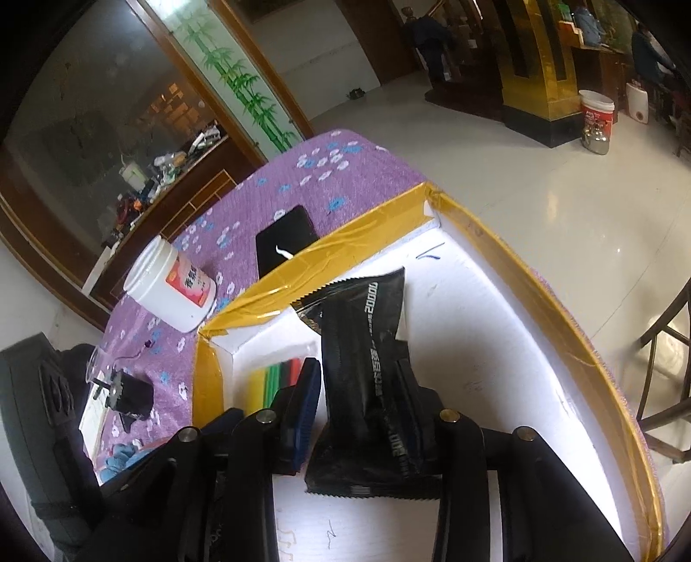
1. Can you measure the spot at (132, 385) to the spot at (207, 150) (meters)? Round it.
Estimated: 0.98 meters.
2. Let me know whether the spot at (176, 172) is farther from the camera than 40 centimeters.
Yes.
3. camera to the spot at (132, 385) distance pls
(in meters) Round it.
About 0.24 meters.
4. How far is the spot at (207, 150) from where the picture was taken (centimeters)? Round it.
84 centimeters.
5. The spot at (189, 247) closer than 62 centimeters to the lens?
Yes.
